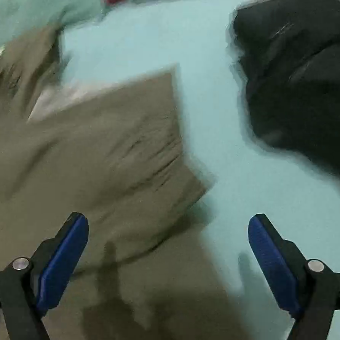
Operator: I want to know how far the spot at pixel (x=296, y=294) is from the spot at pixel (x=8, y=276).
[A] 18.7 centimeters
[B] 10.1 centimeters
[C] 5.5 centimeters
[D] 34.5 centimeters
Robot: B
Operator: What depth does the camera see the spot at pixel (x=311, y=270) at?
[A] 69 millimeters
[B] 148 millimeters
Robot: A
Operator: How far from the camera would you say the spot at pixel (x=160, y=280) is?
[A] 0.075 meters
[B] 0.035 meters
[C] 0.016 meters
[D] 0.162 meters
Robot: D
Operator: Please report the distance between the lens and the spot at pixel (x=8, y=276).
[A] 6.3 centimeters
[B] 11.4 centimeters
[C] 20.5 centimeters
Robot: A
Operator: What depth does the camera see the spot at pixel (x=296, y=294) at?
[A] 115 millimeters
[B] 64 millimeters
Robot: B
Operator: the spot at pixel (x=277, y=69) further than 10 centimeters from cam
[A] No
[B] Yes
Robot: B
